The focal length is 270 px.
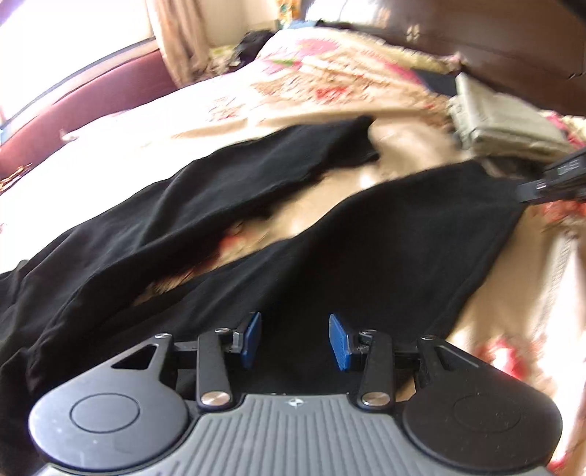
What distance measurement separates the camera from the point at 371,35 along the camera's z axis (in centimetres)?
84.9

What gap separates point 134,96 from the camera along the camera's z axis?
1495 millimetres

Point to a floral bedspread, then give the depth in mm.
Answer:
[182, 121], 584 mm

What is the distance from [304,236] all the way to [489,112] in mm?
360

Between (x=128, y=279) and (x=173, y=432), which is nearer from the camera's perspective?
(x=173, y=432)

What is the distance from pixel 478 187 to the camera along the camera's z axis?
255 millimetres

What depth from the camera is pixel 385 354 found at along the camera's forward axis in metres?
0.082

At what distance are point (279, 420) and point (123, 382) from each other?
0.043m

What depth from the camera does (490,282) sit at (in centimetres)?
18.6

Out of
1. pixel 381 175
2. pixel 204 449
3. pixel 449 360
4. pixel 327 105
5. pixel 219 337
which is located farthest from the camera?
pixel 327 105

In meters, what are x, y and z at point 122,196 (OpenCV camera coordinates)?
(-0.267, -0.088, 0.359)

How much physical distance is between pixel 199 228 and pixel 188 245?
19 millimetres

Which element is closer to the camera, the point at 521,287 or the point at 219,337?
the point at 219,337

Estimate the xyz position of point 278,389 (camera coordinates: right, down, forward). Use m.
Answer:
(-0.010, 0.081, 0.150)

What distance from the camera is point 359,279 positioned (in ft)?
0.663

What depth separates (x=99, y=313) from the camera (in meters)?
0.171

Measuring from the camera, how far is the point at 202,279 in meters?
0.204

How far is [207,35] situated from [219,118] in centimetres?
181.6
